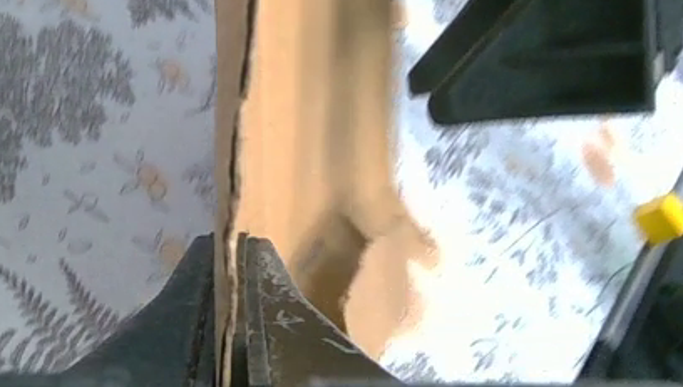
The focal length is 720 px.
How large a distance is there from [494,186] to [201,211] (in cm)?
21.8

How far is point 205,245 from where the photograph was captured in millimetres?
132

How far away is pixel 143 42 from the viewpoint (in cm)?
33.7

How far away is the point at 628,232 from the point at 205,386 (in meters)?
0.526

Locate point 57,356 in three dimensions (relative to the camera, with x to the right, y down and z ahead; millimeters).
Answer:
(-104, 60, 254)

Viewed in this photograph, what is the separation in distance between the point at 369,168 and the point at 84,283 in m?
0.119

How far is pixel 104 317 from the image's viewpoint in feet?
0.892

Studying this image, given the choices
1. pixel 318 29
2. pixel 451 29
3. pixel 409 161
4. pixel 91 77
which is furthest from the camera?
pixel 409 161

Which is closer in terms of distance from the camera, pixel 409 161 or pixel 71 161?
pixel 71 161

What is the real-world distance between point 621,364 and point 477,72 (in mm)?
263

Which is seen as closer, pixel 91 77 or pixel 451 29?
pixel 91 77

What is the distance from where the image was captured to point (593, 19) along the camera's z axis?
0.272 m

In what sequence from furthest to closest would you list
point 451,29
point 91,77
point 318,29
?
point 451,29
point 91,77
point 318,29

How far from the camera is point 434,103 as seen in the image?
0.290 meters

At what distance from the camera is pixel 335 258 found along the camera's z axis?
0.257m

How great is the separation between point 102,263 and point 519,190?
0.295 meters

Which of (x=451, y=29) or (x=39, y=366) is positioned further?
(x=451, y=29)

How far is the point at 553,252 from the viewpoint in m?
0.482

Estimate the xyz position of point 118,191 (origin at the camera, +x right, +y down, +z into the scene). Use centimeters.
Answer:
(-9.5, -0.1, 29.7)

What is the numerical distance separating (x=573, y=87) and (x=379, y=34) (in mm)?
81

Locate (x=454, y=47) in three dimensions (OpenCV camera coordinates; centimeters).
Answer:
(5.6, -7.4, 37.3)

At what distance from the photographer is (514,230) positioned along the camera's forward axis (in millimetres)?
464

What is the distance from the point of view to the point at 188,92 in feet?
1.127
